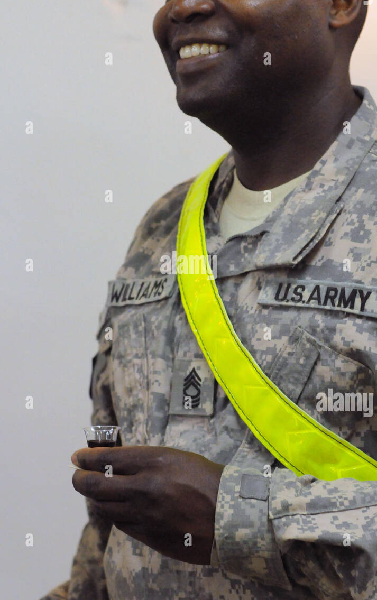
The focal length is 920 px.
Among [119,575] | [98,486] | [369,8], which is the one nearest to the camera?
[98,486]

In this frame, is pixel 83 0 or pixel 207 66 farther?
pixel 83 0

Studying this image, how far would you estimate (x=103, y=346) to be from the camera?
1397 mm

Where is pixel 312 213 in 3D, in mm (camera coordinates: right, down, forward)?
(158, -110, 1179)

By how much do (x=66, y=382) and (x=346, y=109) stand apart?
3.28 ft

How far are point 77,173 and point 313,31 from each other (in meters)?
0.94

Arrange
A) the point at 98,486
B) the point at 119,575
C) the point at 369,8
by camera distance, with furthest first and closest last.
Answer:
the point at 369,8 > the point at 119,575 > the point at 98,486

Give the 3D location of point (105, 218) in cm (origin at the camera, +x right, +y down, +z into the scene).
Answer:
(-18, -18, 204)

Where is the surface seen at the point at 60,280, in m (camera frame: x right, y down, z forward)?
(-0.28, -0.04, 2.03)

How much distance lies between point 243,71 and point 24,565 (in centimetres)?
124

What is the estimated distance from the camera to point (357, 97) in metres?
1.30

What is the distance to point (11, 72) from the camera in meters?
2.03

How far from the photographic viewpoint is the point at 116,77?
204 centimetres

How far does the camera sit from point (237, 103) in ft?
3.97

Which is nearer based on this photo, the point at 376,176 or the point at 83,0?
the point at 376,176

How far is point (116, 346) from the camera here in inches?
52.9

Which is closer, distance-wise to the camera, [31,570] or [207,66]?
[207,66]

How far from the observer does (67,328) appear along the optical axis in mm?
2024

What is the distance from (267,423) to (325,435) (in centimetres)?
7

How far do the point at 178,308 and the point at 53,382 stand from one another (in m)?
0.80

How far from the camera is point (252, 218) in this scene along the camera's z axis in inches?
50.7

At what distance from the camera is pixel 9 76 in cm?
203

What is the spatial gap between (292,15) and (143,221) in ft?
1.40
